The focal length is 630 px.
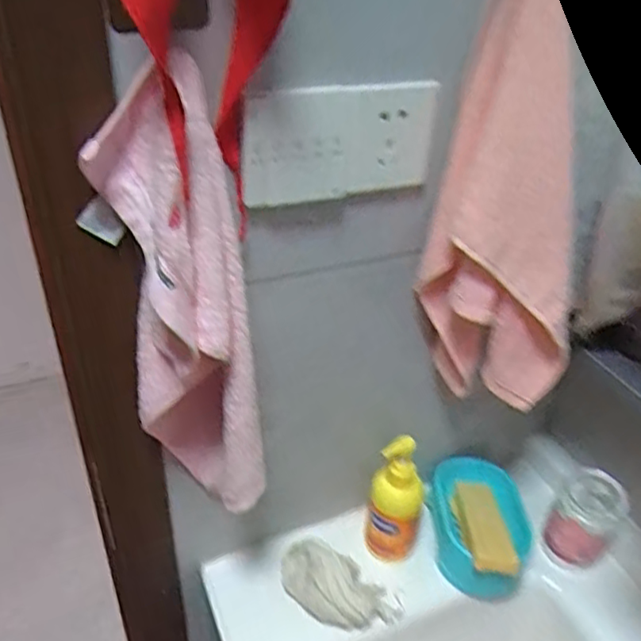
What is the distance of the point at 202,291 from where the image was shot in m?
0.448

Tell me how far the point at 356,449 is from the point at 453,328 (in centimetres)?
23.7

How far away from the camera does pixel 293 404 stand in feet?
2.294

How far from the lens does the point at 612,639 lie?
787 millimetres

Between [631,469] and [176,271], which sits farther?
[631,469]

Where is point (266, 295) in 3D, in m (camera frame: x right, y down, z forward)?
(-0.048, -0.023, 0.573)

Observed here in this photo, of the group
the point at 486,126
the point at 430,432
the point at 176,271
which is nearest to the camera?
the point at 176,271

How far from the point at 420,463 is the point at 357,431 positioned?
0.417 ft

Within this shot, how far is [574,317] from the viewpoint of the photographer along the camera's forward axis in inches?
24.47

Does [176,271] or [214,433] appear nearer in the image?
[176,271]

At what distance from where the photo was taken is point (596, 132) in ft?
1.718

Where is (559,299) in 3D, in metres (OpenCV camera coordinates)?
(0.219, -0.019, 0.581)

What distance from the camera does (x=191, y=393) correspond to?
0.529 meters

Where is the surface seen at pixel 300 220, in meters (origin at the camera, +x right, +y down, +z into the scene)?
(-0.017, -0.083, 0.521)

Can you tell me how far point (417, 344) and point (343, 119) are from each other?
0.321 metres

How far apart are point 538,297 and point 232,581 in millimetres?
472

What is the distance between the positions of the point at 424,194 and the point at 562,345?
197 millimetres

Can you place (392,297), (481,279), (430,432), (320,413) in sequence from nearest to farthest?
(481,279) → (392,297) → (320,413) → (430,432)

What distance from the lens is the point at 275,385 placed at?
0.672 metres

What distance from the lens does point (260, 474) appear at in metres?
0.581

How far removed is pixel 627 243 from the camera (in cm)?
51.4

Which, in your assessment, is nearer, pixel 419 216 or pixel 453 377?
pixel 419 216

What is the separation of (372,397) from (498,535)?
208mm
